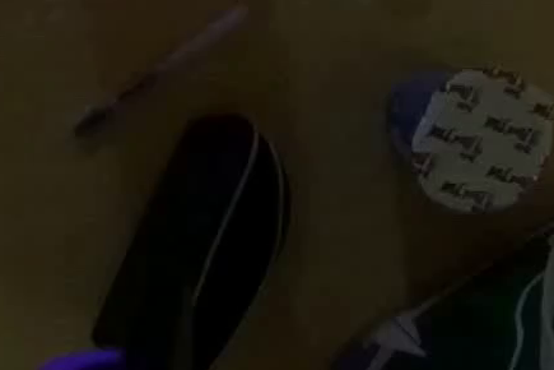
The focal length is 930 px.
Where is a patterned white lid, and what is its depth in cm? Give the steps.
Position in the image: (480, 144)
Endpoints: (451, 208), (514, 74)
Span in the image = √((514 − 451)² + (208 − 74)²) = 148 px
True span ≈ 9.4 cm
Distance = focal length × true span ÷ span in the image = 930 × 9.4 ÷ 148 = 59.1 cm
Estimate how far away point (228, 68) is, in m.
0.635
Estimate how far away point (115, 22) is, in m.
0.610
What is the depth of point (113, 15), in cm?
60.9
